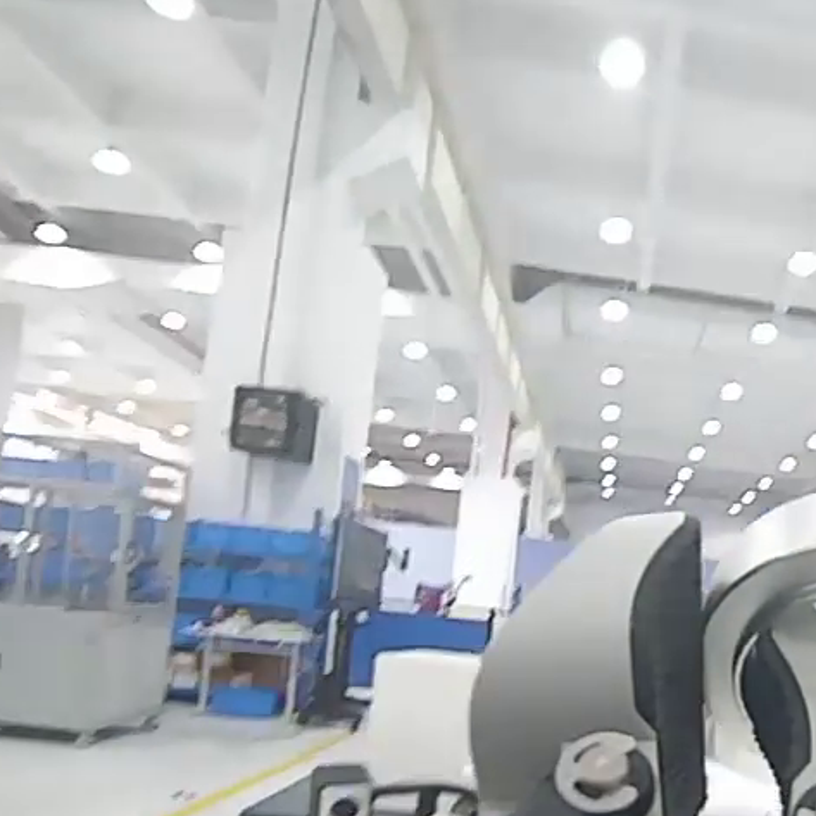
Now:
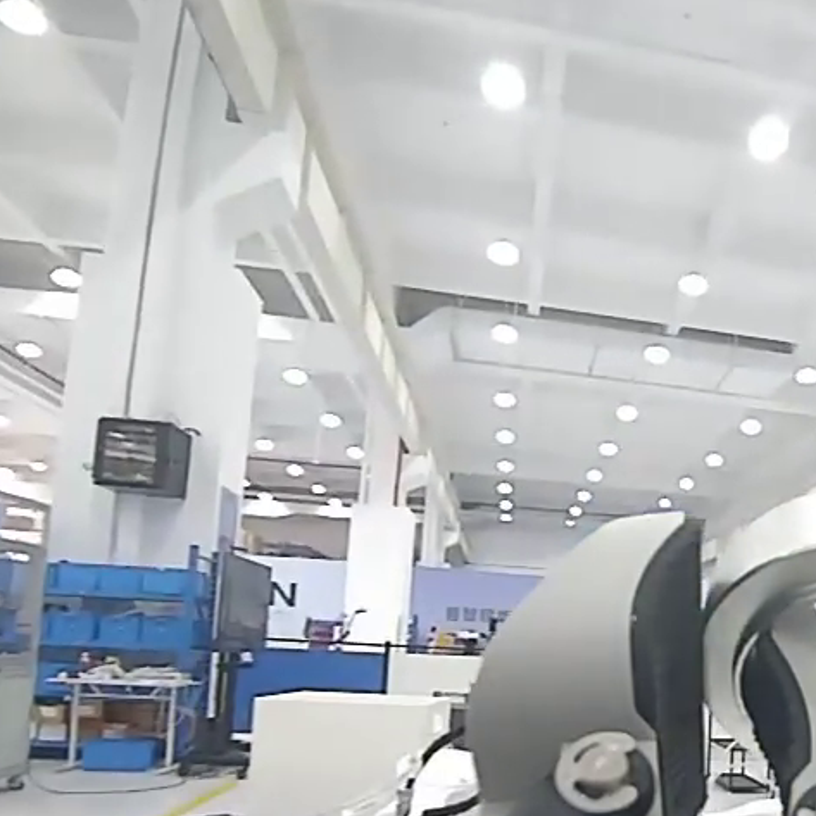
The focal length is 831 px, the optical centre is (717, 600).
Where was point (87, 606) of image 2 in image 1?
[220, 562]
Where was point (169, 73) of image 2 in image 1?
[306, 53]
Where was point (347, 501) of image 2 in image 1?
[459, 470]
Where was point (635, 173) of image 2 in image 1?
[751, 149]
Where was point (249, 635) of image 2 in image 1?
[364, 597]
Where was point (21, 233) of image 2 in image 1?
[168, 210]
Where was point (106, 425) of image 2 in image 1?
[241, 393]
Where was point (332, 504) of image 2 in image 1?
[445, 473]
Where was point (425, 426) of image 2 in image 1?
[535, 401]
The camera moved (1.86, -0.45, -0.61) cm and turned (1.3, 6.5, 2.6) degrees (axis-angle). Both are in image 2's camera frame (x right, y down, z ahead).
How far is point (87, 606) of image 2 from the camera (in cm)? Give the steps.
Match in image 1: (220, 562)
Lens distortion: too large to triangulate
Depth ≈ 565.3 cm
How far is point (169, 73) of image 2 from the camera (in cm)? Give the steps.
Match in image 1: (306, 53)
Lens distortion: too large to triangulate
Depth ≈ 420.9 cm
